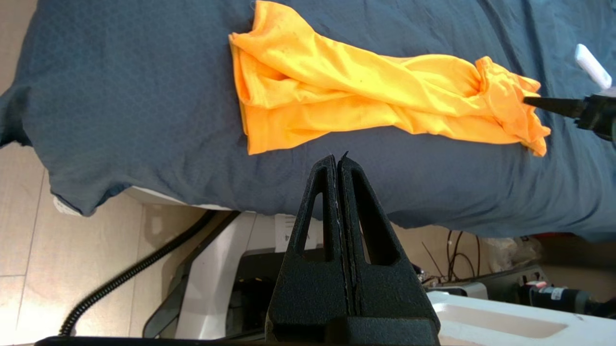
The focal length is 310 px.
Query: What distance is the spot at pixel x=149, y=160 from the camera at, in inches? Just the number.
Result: 12.4
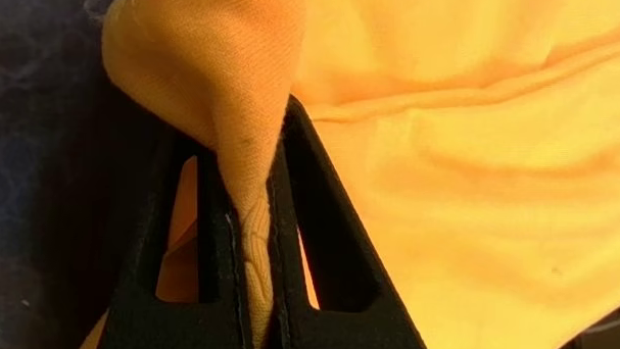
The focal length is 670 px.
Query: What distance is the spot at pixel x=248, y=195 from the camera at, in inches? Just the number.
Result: 3.9
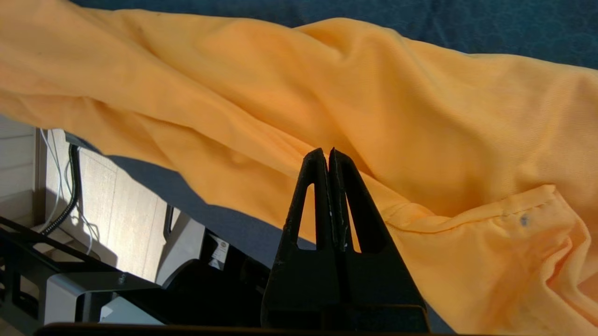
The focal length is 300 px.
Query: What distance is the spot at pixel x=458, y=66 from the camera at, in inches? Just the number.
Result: 5.1
